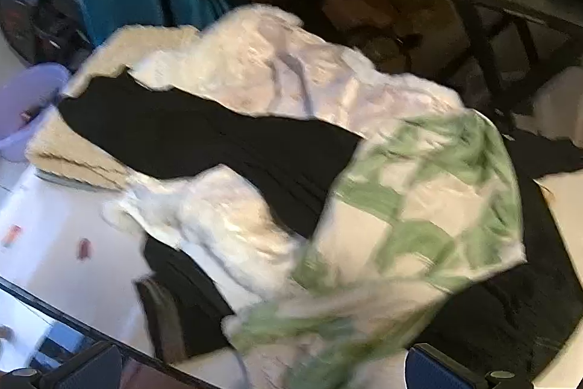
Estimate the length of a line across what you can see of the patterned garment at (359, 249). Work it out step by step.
True span ≈ 16.1 cm
Edge pixels: (325, 208), (423, 327)
Span in the image = √((423 - 325)² + (327 - 208)²) = 154 px
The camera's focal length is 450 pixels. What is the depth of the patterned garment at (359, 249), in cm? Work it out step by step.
Distance = focal length · true span / span in the image = 450 · 16.1 / 154 = 47.0 cm
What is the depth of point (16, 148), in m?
1.431
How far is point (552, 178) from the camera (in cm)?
56.8
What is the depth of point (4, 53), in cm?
168.6
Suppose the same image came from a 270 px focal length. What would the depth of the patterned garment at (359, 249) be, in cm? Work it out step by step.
Distance = focal length · true span / span in the image = 270 · 16.1 / 154 = 28.2 cm
